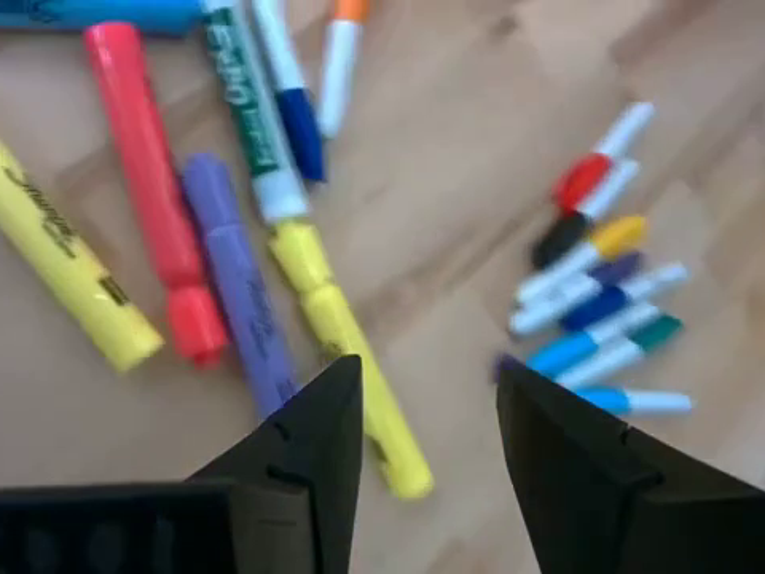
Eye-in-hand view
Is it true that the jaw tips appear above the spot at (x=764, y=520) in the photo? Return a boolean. True.
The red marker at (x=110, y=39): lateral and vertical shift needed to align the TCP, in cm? 10.7 centimeters to the left; 7.7 centimeters up.
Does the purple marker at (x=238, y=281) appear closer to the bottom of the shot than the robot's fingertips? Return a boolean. False.
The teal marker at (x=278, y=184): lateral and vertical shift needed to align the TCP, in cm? 5.3 centimeters to the left; 2.7 centimeters up.
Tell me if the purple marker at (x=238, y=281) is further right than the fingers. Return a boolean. False
